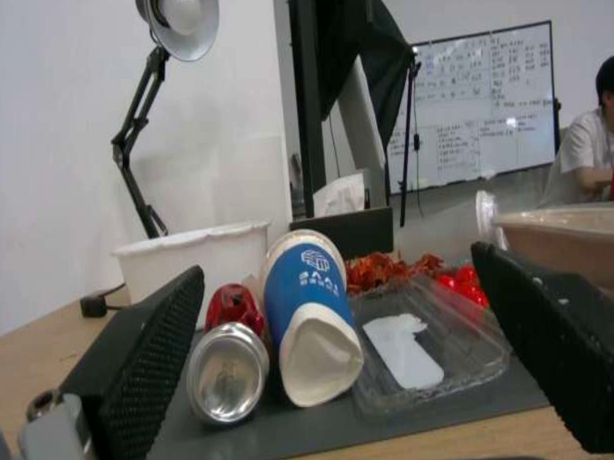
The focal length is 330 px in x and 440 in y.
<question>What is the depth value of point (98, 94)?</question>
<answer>751 mm.</answer>
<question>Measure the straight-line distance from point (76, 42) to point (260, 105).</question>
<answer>434 mm.</answer>
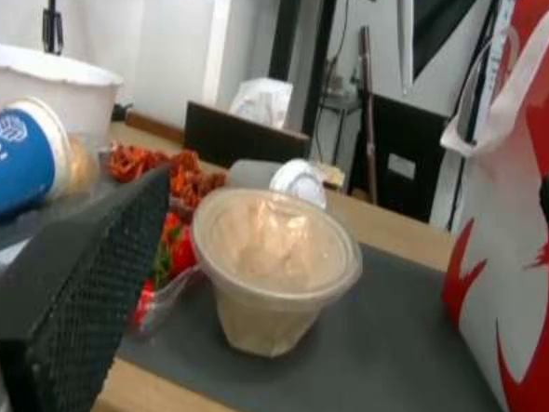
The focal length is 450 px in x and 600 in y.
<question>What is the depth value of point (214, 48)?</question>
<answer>928 mm.</answer>
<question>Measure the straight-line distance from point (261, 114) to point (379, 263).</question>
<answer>360 mm.</answer>
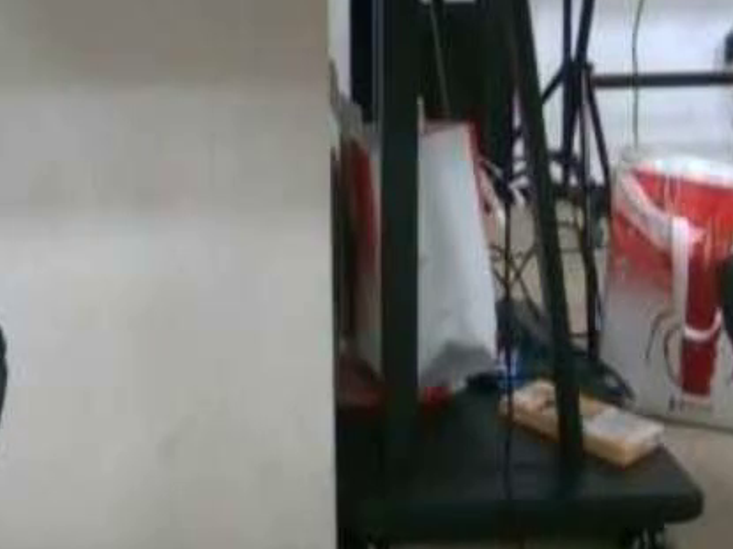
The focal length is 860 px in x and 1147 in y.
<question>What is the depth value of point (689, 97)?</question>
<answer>2989 mm.</answer>
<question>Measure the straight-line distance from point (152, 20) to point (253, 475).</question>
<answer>363 mm.</answer>
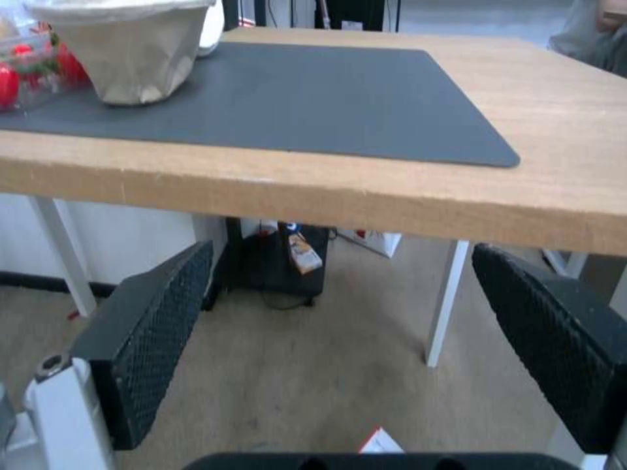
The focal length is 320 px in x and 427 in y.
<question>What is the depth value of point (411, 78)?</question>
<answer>402 mm.</answer>
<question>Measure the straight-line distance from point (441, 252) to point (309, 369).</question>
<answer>800 mm.</answer>
